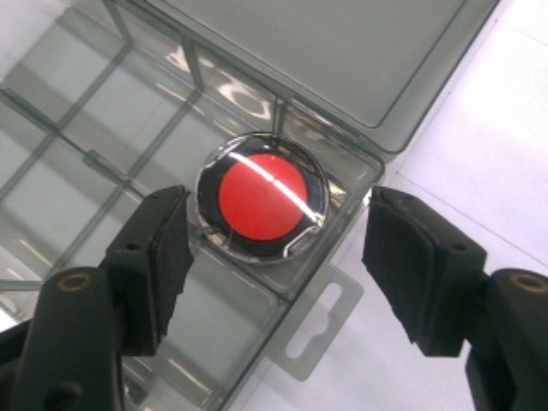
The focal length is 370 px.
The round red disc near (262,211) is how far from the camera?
approx. 16.7 cm
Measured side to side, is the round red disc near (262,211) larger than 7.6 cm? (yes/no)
no
